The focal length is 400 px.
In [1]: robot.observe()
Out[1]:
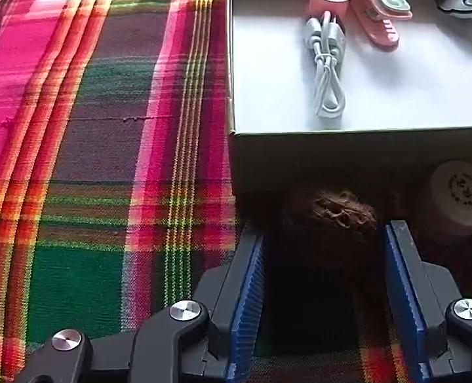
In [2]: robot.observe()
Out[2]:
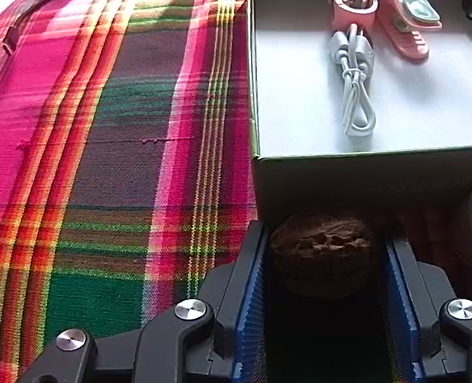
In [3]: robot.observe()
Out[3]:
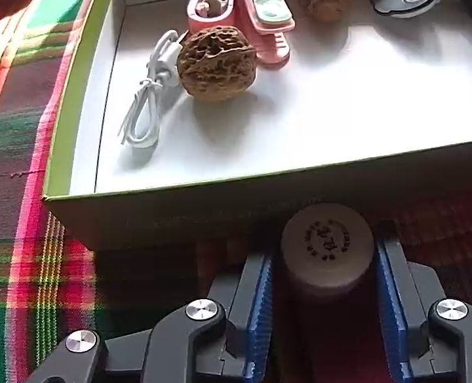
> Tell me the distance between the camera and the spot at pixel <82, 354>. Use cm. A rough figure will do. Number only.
8
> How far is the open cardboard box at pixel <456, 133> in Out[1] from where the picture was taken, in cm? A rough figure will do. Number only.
11
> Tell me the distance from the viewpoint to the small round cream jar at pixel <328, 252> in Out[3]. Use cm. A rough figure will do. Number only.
11
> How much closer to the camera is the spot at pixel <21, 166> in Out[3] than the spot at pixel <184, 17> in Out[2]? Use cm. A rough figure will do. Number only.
4
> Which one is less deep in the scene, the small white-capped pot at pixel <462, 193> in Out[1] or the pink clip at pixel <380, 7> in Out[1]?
small white-capped pot
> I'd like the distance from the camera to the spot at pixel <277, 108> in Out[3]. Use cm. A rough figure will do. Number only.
16
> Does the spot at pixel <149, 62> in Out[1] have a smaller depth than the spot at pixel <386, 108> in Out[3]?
no
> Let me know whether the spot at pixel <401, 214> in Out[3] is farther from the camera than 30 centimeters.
no
